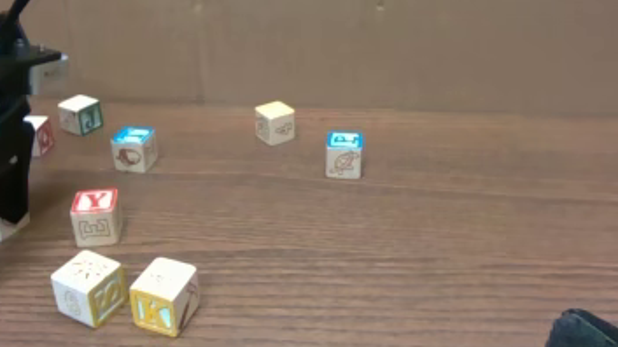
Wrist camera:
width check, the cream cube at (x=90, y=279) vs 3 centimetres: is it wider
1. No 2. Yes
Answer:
2
